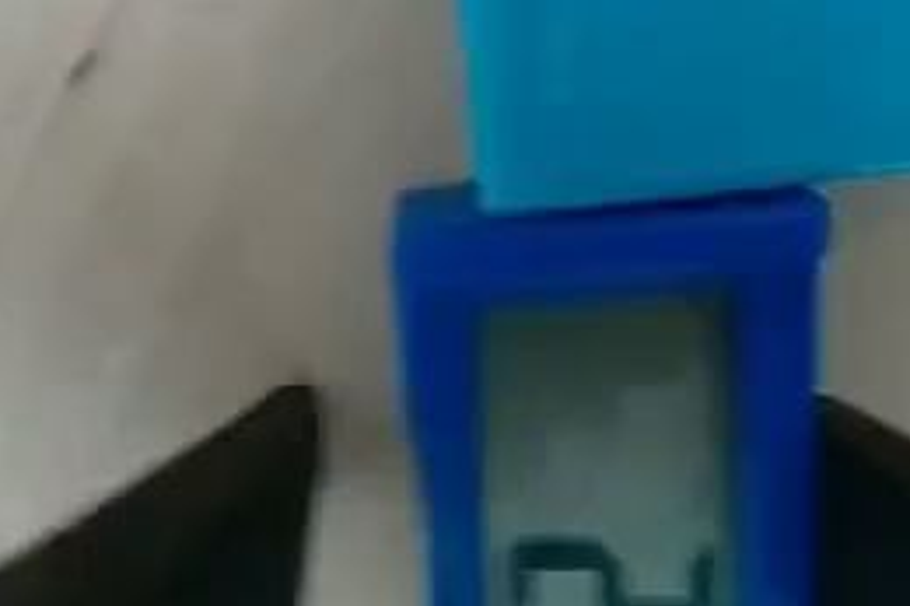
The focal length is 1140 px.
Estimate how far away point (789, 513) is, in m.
0.08
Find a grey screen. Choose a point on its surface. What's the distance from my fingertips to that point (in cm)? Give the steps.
Where the fingertips would meet: at (549, 441), depth ≈ 11.0 cm
Grey screen: at (610, 481), depth ≈ 8.0 cm
Ahead = object depth - fingertip depth = 8.0 - 11.0 = -3.0 cm
Right of the fingertips ≈ 0.2 cm
Down from the fingertips ≈ -0.2 cm
Straight-line distance = √(ahead² + right² + down²) = √((-3.0)² + 0.2² + (-0.2)²) = 3.0 cm
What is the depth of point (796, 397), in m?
0.08
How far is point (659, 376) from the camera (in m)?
0.08
